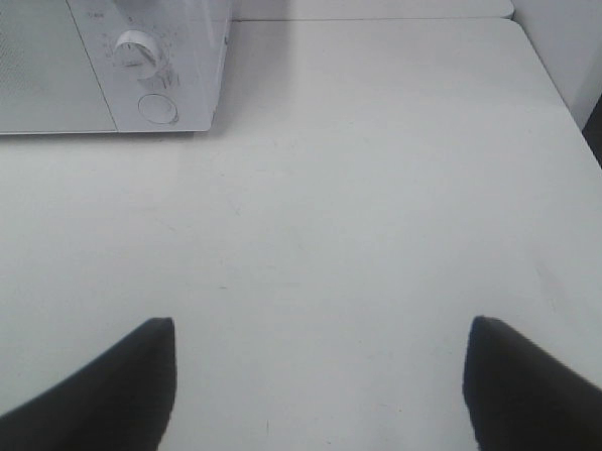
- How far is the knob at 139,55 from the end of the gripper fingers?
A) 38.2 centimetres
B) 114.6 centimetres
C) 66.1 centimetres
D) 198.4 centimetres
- A
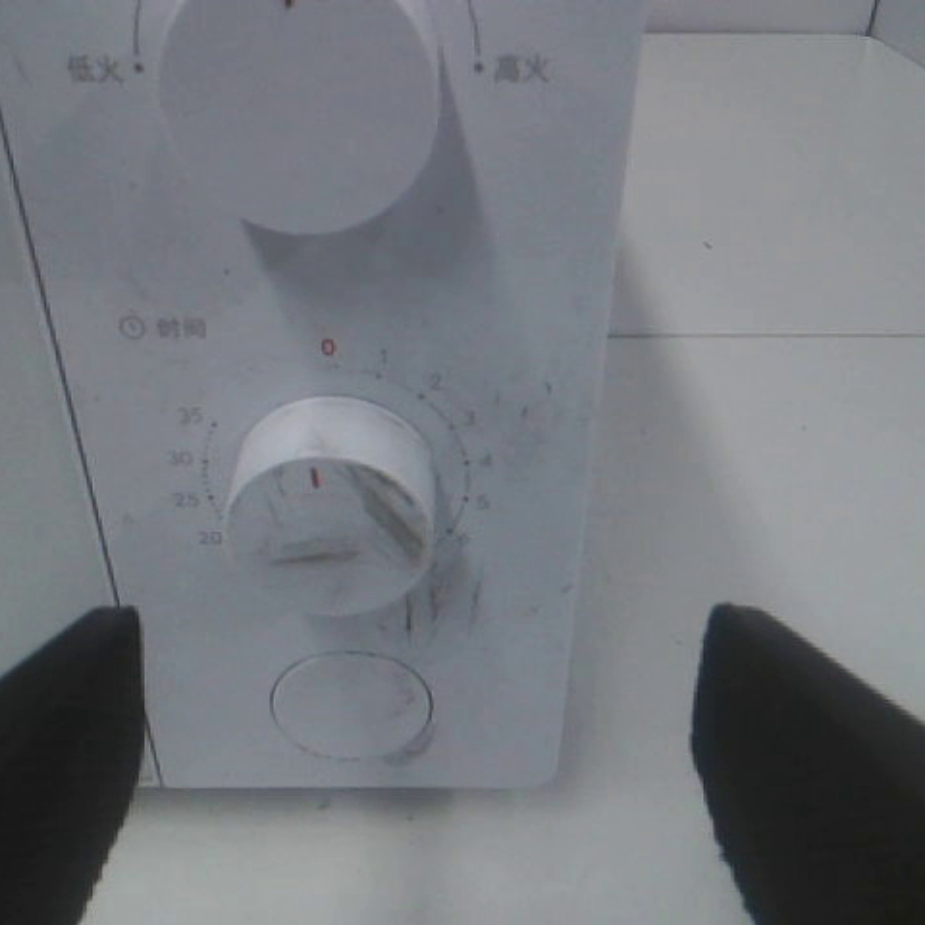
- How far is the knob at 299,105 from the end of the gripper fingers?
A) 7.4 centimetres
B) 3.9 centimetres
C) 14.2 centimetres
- A
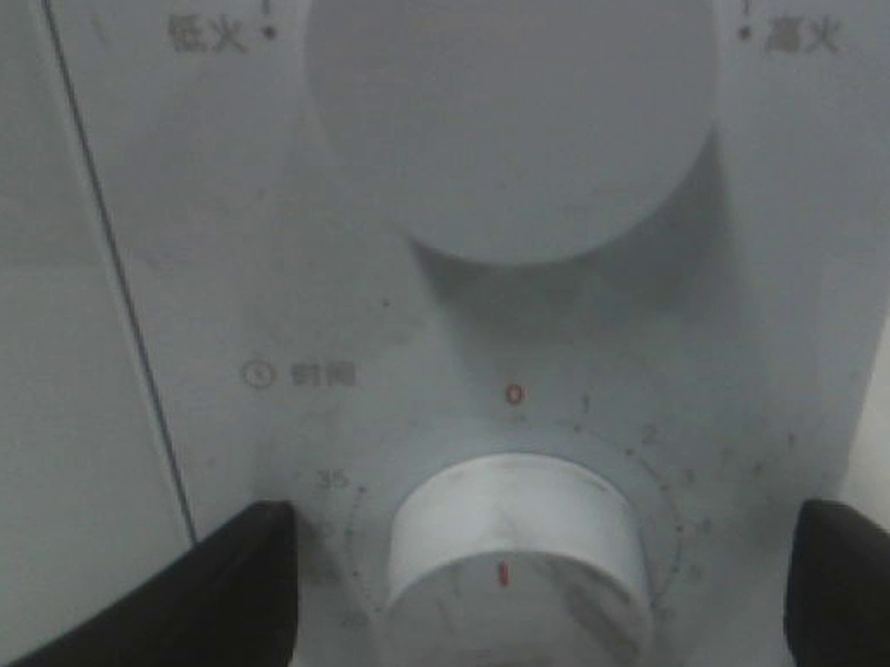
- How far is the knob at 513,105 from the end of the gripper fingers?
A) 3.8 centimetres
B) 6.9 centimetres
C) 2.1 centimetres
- B
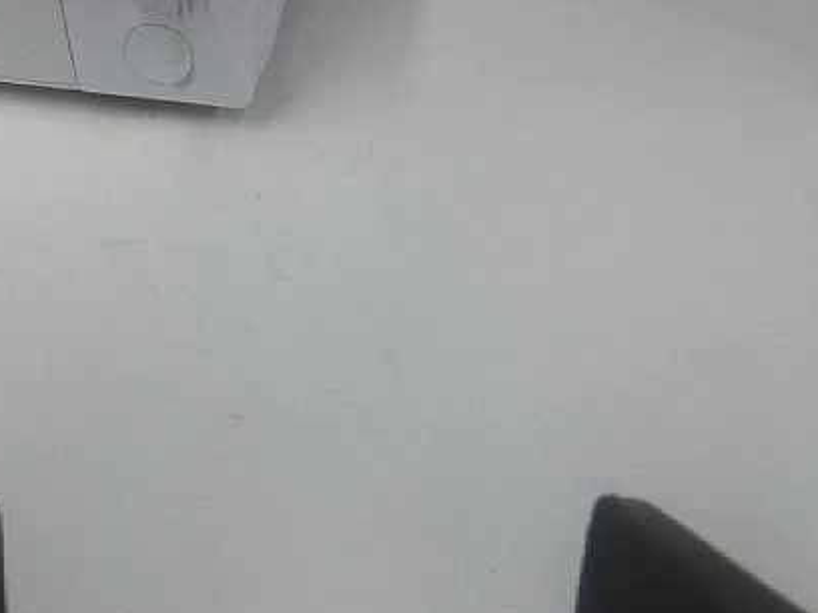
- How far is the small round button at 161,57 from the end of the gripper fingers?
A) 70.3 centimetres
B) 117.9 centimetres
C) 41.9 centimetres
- C
